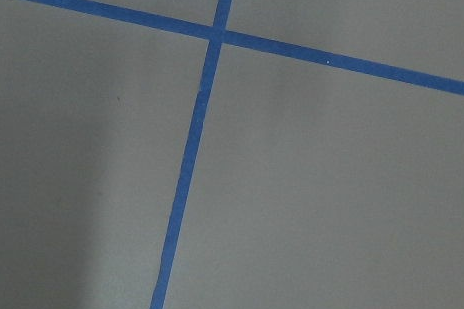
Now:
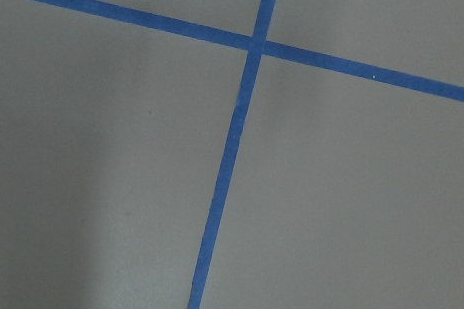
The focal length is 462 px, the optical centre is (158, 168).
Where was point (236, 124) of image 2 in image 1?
[199, 108]
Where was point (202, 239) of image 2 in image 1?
[169, 217]
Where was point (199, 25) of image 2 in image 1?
[163, 17]
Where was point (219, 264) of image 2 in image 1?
[186, 240]
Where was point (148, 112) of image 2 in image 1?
[117, 98]
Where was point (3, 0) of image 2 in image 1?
out of view
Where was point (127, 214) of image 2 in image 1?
[99, 194]
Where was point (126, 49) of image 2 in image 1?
[95, 40]
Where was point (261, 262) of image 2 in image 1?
[225, 238]
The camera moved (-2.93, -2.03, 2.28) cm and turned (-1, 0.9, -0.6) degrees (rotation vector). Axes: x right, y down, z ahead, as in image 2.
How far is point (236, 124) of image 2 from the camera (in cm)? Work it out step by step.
Match in image 1: (199, 108)
Lens distortion: small
Corrected for the turn = (199, 108) rotated by (1, -0.9, 0.6) degrees = (192, 100)
Parallax in x = 192 - 236 = -44 px
Pixels from centre = 192 - 158 = 34 px
Depth = (focal length * move right - pixels from centre * move ahead) / parallax = (462 * (-2.93) - 34 * 2.28) / (-44) = (-1353.66 - 77.52) / (-44) = -1431.18 / (-44) = 32.5 cm
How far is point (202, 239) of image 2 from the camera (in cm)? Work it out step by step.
Match in image 1: (169, 217)
Lens distortion: small
Corrected for the turn = (169, 217) rotated by (1, -0.9, 0.6) degrees = (161, 209)
Parallax in x = 161 - 202 = -41 px
Pixels from centre = 161 - 158 = 3 px
Depth = (focal length * move right - pixels from centre * move ahead) / parallax = (462 * (-2.93) - 3 * 2.28) / (-41) = (-1353.66 - 6.84) / (-41) = -1360.5 / (-41) = 33.2 cm
